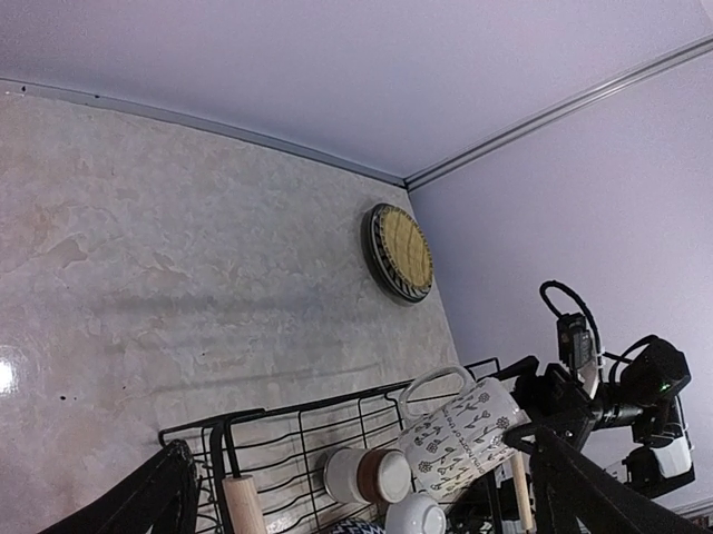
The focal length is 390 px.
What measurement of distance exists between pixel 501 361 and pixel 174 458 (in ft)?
2.859

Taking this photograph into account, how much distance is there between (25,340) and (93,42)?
0.326 metres

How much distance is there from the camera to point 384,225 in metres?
0.745

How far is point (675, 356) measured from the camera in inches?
12.90

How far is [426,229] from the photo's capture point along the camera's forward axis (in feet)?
3.355

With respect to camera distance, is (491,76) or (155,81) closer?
(155,81)

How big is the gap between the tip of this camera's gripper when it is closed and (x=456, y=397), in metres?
0.326

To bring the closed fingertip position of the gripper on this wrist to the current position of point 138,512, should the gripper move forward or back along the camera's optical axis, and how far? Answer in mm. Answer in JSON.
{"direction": "back", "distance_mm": 30}

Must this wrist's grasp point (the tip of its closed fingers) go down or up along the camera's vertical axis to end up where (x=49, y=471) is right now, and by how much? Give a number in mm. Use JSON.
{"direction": "down", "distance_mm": 124}

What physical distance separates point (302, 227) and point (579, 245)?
618 millimetres

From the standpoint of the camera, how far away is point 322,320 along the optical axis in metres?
0.576

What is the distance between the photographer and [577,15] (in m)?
0.481

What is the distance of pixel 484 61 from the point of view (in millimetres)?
584

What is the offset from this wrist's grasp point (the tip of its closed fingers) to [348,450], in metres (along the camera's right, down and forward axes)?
(-0.013, 0.179, 0.367)

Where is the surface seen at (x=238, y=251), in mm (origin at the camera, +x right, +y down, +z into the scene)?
(-154, -21, 497)

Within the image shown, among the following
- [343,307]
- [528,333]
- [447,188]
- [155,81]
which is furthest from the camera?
[447,188]

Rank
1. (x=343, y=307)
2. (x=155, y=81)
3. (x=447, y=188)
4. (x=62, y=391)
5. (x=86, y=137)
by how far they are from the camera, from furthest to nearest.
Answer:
(x=447, y=188)
(x=343, y=307)
(x=155, y=81)
(x=86, y=137)
(x=62, y=391)

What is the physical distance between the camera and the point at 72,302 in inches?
12.09

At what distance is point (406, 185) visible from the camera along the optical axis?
3.397ft

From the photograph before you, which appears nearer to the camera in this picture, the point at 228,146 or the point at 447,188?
the point at 228,146

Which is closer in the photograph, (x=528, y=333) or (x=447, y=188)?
(x=528, y=333)

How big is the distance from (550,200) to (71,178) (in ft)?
2.981

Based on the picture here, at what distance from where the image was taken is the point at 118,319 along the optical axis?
341mm

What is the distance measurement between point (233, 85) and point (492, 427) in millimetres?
531

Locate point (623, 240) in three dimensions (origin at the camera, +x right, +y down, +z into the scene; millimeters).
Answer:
(587, -60, 734)

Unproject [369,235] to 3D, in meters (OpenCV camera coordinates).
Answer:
(0.021, -0.059, 0.716)

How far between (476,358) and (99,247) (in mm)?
828
